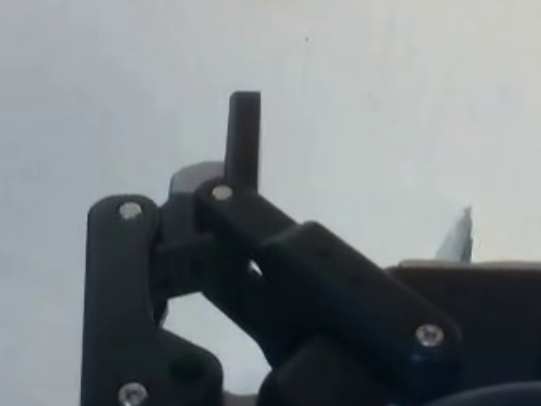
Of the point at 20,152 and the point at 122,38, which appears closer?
the point at 122,38

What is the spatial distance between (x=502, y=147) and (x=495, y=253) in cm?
9.0

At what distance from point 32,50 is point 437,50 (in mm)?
230

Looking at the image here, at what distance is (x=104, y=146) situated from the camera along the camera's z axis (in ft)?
2.05

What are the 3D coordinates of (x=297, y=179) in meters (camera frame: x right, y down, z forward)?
(0.017, -0.015, 0.638)

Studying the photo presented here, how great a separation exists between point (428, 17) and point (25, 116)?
24.5 cm

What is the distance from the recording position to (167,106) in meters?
0.60

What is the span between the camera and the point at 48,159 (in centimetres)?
63.4

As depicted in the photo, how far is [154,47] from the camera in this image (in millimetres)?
579

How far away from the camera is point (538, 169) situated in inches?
24.76

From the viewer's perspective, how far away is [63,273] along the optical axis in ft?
2.29

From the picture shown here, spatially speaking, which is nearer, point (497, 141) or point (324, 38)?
point (324, 38)

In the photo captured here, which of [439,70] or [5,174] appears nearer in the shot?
[439,70]

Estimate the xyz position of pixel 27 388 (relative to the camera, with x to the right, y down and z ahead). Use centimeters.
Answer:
(-18.8, 14.4, 78.2)

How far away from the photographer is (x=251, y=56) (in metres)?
0.58

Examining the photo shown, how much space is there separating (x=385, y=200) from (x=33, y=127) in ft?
0.73

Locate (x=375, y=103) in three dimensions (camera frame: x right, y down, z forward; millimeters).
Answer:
(62, -59, 599)

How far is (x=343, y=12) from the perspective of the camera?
561 mm

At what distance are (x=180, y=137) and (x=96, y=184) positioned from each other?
0.07 metres

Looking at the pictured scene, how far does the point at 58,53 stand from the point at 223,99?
0.10 m

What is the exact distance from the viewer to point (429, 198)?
0.65 metres
